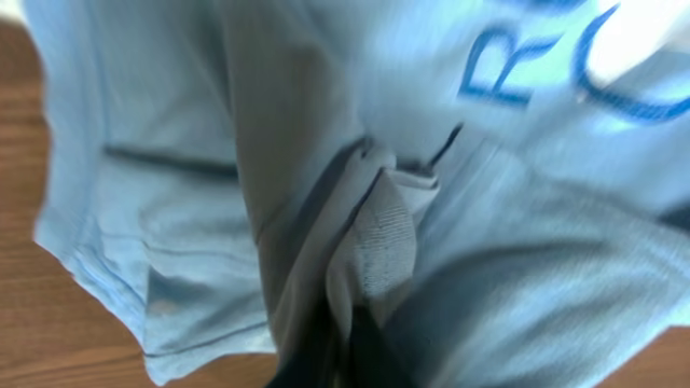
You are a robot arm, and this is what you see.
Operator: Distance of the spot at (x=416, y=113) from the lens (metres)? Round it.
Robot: 0.14 metres
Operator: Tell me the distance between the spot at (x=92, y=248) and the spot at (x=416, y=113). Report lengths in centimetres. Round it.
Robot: 17 centimetres
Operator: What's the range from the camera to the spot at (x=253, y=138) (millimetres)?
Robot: 142 millimetres
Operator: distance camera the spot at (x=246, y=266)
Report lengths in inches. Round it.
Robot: 7 inches
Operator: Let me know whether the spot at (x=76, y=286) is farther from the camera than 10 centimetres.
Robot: Yes
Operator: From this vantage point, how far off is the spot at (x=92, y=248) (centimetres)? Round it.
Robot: 17 centimetres
